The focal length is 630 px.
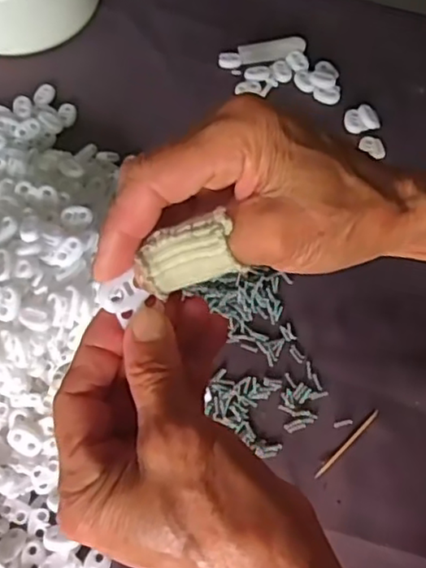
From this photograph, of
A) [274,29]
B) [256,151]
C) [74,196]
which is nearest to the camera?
[256,151]

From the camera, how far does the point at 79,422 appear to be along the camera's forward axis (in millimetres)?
218

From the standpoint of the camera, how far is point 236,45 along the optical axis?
56.1 centimetres

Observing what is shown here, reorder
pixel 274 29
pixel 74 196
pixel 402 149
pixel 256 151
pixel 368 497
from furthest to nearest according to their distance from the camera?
1. pixel 274 29
2. pixel 402 149
3. pixel 74 196
4. pixel 368 497
5. pixel 256 151

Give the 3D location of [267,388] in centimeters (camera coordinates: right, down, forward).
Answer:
(3.6, 7.0, 42.0)

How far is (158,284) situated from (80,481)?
0.241ft

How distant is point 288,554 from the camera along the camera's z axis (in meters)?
0.197

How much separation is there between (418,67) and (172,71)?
0.212 meters

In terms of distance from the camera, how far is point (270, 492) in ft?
0.668

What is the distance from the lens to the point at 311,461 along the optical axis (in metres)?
0.396

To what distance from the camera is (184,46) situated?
57.6 centimetres

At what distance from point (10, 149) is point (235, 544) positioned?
39.5 cm

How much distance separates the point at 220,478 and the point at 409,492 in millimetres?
231

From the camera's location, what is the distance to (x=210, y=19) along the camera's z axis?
58.7cm

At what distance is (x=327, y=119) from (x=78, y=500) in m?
0.411

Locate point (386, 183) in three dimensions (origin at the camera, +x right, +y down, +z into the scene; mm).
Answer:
(64, -37, 232)

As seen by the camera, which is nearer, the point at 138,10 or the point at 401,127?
the point at 401,127

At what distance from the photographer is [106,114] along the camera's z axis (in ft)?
1.750

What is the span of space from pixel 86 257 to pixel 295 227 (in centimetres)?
23.3

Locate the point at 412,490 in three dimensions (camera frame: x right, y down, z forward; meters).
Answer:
(0.123, 0.128, 0.386)

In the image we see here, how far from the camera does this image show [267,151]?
213 mm

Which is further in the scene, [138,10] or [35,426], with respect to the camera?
[138,10]
